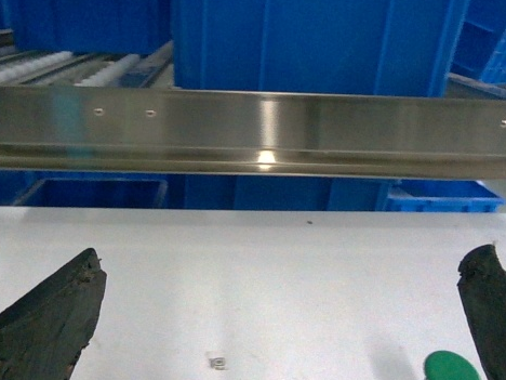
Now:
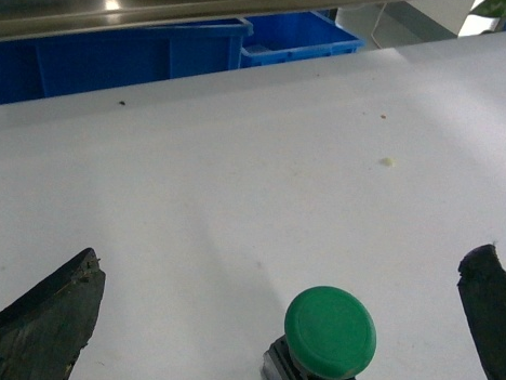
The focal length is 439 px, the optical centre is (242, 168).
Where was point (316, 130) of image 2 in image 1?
[450, 266]
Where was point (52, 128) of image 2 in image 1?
[263, 230]
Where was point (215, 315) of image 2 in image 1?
[368, 371]
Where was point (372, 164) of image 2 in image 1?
hidden
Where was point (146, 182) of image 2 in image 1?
[324, 277]
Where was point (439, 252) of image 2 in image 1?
out of view
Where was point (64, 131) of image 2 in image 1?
[271, 233]
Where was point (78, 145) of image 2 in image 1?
[280, 244]
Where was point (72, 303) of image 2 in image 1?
on the gripper
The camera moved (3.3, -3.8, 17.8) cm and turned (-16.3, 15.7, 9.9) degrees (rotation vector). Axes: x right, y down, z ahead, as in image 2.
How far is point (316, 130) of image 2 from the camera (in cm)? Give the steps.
Same point in image 1: (450, 266)
Lens distortion: small
With the camera's turn undone = (450, 266) rotated by (16.3, -15.7, -9.9) degrees = (317, 113)
Parallax in y = 113 - 130 = -17 px
Pixels from centre = 113 - 168 = -55 px
Depth = (focal length * move down - pixels from centre * move ahead) / parallax = (439 * (-3.8) - (-55) * 17.8) / (-17) = (-1668.2 - (-979)) / (-17) = -689.2 / (-17) = 40.5 cm
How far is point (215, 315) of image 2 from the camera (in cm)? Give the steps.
Same point in image 1: (368, 371)
Lens distortion: small
With the camera's turn undone = (368, 371) rotated by (16.3, -15.7, -9.9) degrees = (258, 217)
Parallax in y = 217 - 315 = -98 px
Pixels from centre = 217 - 168 = 49 px
Depth = (focal length * move down - pixels from centre * move ahead) / parallax = (439 * (-3.8) - 49 * 17.8) / (-98) = (-1668.2 - 872.2) / (-98) = -2540.4 / (-98) = 25.9 cm
